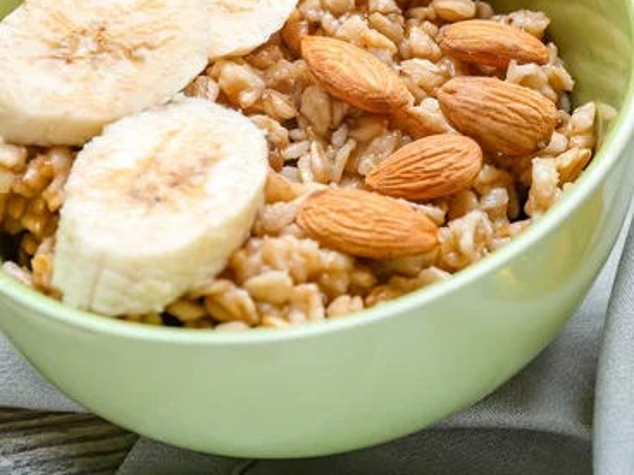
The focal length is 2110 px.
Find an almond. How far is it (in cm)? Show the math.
Position in the image: (366, 224)
Edge pixels: (298, 210), (436, 240)
Apparent span = √((436 − 298)² + (240 − 210)²) = 141 px
Real span ≈ 2.2 cm
Depth = focal length × real span ÷ apparent span = 2110 × 2.2 ÷ 141 = 32.9 cm
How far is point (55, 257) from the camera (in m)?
0.327
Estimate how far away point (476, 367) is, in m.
0.335
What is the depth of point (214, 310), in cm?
32.7
